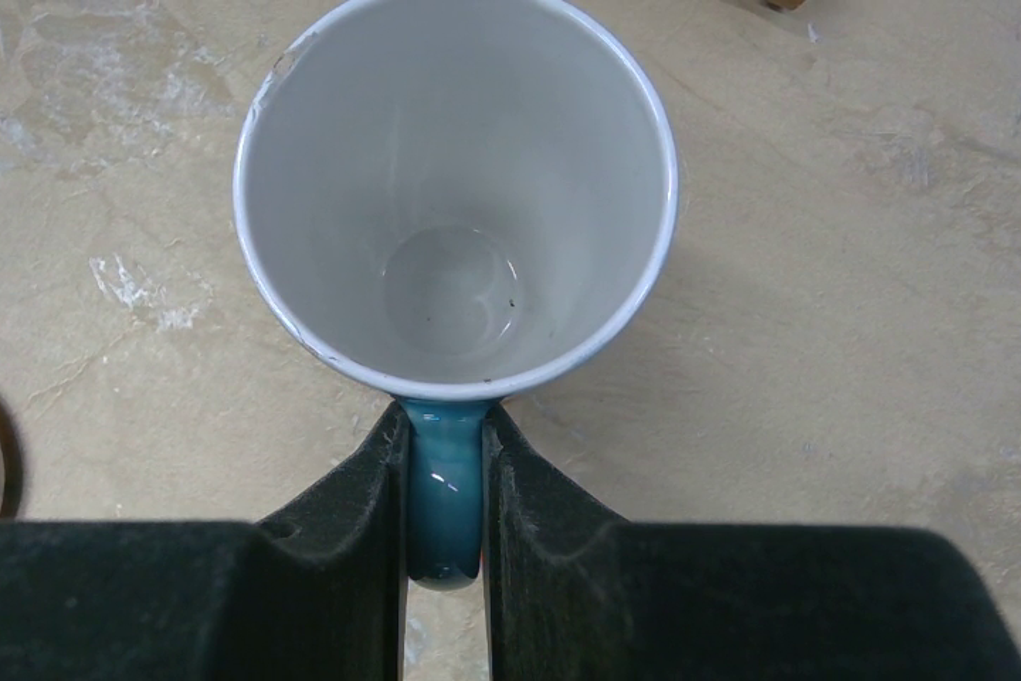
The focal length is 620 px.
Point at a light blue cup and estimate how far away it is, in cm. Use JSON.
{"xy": [453, 197], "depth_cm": 18.9}
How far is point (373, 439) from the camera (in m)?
0.117
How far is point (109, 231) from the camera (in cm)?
22.6
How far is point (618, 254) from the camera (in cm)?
12.8
